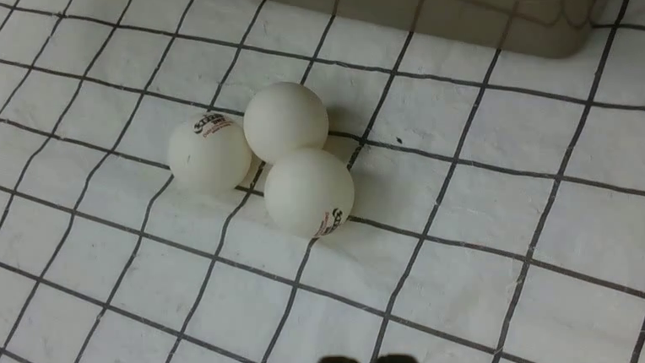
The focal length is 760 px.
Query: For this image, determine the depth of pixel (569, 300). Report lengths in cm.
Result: 29.7 cm.
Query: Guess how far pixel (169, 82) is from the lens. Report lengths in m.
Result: 0.436 m.
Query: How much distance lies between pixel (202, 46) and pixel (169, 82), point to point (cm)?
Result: 2.7 cm.
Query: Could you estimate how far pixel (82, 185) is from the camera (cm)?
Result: 42.3 cm.
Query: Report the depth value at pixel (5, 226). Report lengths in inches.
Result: 16.9 in.
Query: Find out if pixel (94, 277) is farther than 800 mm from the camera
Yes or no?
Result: No.
